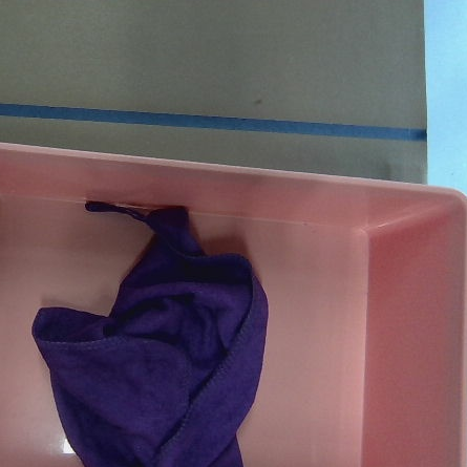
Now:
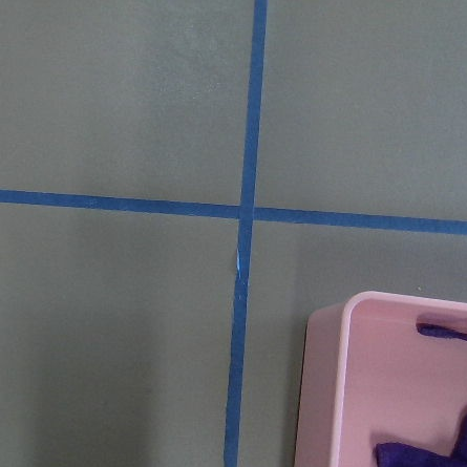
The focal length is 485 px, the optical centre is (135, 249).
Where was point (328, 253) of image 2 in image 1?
[11, 141]
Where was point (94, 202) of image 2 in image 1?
out of view
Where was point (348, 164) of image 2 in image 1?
[31, 60]
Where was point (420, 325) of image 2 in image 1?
[87, 203]
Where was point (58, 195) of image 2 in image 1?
out of view
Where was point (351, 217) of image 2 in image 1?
[32, 109]
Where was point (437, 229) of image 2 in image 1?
[108, 118]
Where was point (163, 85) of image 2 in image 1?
out of view
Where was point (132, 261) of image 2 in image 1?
out of view
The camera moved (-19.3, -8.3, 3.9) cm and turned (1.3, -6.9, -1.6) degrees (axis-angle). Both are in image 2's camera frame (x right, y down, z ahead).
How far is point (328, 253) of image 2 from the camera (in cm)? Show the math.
Match in image 1: (11, 141)
Lens distortion: small
With the camera's turn undone = (11, 141) rotated by (-1.3, 6.9, 1.6) degrees = (75, 152)
Shift in x = 75 - 328 = -253 px
Pixels from centre = 75 - 135 = -60 px
Depth = (focal length * move right - pixels from centre * move ahead) / shift = (485 * (-19.3) - (-60) * 3.9) / (-253) = (-9360.5 - (-234)) / (-253) = -9126.5 / (-253) = 36.1 cm
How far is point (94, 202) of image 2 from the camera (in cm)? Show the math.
Match in image 1: out of view, so can't triangulate
Depth ~ 37.8 cm
